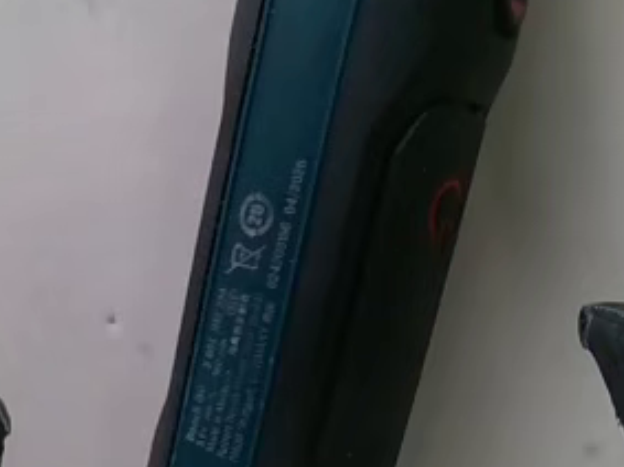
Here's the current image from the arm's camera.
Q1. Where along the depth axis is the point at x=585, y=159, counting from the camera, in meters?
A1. That's 0.129 m.

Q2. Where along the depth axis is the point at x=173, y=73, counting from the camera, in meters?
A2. That's 0.145 m.

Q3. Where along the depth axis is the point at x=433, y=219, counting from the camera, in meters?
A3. That's 0.109 m.

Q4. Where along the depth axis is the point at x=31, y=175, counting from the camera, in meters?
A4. That's 0.151 m.

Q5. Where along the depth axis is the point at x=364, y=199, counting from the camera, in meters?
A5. That's 0.106 m.

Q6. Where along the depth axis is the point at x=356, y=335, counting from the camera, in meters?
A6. That's 0.107 m.

